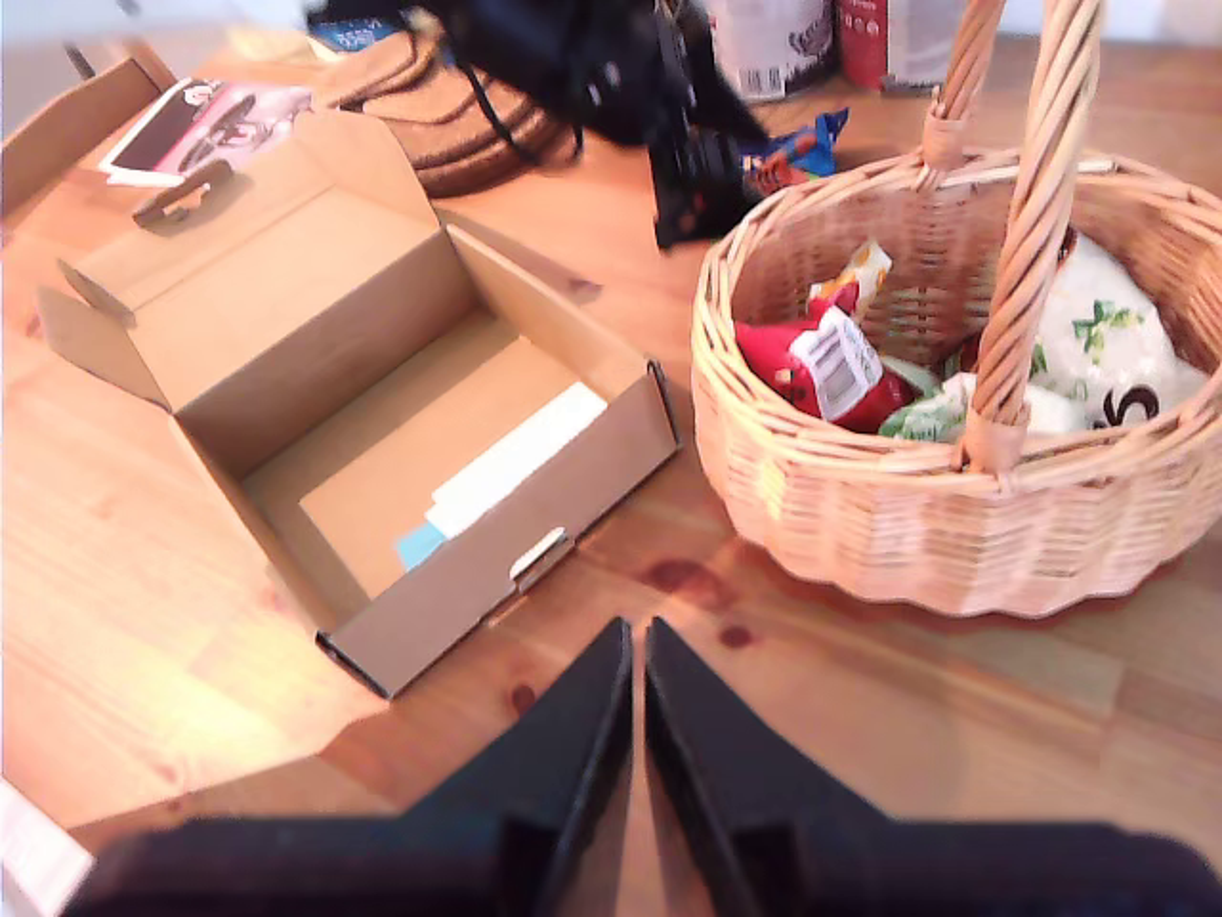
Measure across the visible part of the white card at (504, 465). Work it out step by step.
Actual size ≈ 11.6 cm
Edge pixels: (432, 523), (596, 394)
Size in pixels = √((596 − 432)² + (523 − 394)²) = 209 px
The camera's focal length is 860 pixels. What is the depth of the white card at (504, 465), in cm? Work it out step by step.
Depth = focal length × actual size / size in pixels = 860 × 11.6 / 209 = 47.7 cm
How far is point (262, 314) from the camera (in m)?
0.55
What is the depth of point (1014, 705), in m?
0.35
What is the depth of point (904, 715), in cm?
35.5
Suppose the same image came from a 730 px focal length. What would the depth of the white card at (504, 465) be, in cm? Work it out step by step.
Depth = focal length × actual size / size in pixels = 730 × 11.6 / 209 = 40.5 cm
